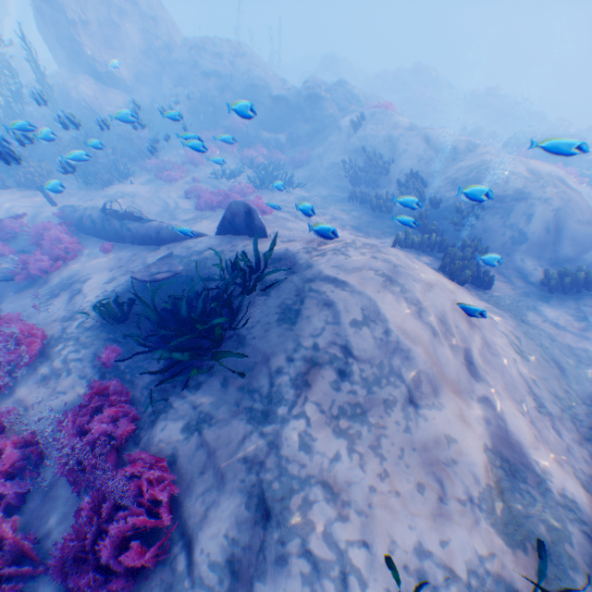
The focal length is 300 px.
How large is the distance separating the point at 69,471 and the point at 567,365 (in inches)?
349

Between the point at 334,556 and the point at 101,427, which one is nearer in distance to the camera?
the point at 334,556

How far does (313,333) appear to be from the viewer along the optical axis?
4.35 metres

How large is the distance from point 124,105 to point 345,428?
25.0 m

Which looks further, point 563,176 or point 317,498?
point 563,176

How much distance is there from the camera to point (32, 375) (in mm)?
5301

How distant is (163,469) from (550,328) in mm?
8529

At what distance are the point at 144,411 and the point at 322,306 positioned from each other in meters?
3.15

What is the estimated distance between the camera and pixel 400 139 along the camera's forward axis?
15.0 metres

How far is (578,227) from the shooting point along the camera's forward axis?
9.02m

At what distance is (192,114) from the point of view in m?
19.6

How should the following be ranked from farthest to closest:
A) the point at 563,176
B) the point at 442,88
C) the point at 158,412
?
1. the point at 442,88
2. the point at 563,176
3. the point at 158,412

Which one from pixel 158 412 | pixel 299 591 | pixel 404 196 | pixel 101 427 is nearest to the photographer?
pixel 299 591

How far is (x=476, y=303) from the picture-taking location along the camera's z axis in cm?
653

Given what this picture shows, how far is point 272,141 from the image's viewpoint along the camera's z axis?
1852 centimetres

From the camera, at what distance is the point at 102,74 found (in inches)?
754

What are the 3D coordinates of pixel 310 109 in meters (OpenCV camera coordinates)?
(0.91, -11.86, 18.83)

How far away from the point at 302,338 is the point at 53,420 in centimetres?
417

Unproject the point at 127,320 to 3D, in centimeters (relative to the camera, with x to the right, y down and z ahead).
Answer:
(-349, 51, 611)

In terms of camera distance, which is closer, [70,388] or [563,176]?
[70,388]

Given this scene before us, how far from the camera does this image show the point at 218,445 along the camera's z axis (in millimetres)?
3854

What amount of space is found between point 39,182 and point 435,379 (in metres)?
17.5

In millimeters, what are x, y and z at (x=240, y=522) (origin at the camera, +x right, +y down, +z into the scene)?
(-604, 2480, 3246)
